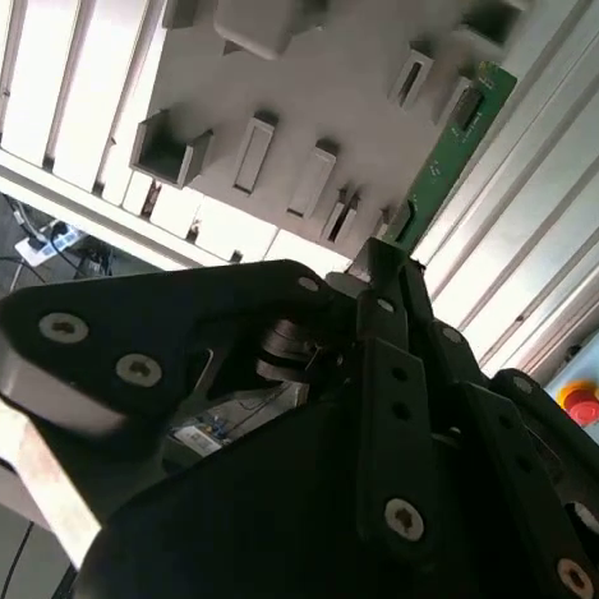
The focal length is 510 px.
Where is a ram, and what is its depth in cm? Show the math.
Pixel: (452, 134)
Edges: (393, 241), (498, 67)
Size in the image = sqrt((498 - 393)**2 + (241 - 67)**2) = 203 px
True size ~ 6.2 cm
Distance = focal length * true size / size in the image = 510 * 6.2 / 203 = 15.6 cm
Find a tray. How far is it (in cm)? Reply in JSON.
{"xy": [318, 91], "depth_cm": 34.3}
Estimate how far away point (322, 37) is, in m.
0.327
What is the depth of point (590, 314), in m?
0.436
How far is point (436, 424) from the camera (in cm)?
10.9
